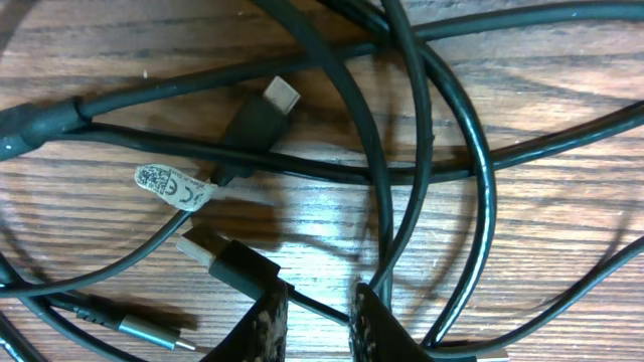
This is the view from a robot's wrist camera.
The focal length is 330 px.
Seen from the wrist camera, the small white tag near 186,192 is offset from the fingertips by 3.4 cm to the left.
Relative to the jaws and in their own frame, the black plug near 32,124 is 6.4 cm to the left, 5.2 cm up and 0.1 cm back.
From the viewpoint of this photo, the small white tag near 186,192 is 8.5 cm away.
